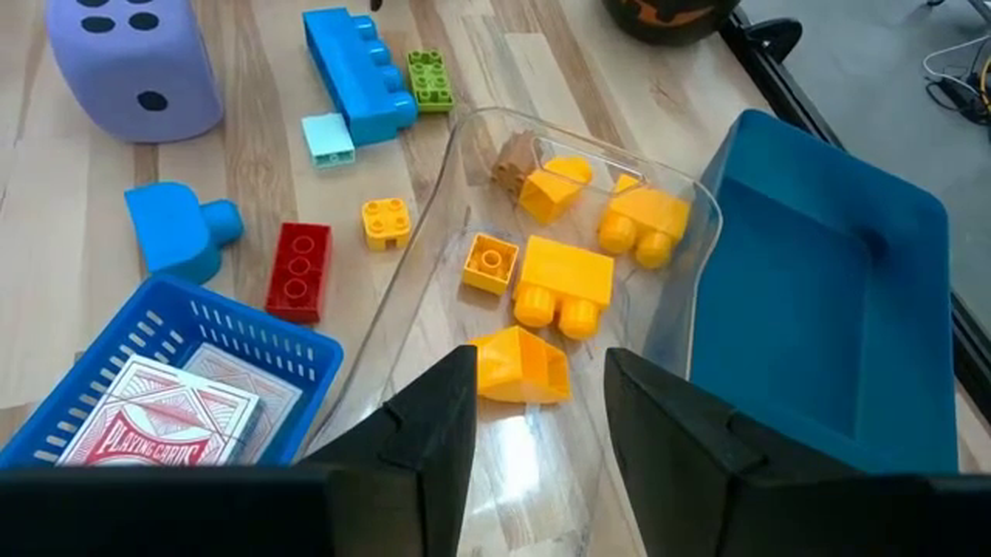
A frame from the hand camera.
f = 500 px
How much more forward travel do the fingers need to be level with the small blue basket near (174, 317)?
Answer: 16.2 cm in the pointing direction.
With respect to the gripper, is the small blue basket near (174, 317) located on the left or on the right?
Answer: The answer is left.
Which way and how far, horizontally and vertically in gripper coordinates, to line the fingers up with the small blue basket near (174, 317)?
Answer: You'd move 19.4 cm to the left and 6.2 cm down.
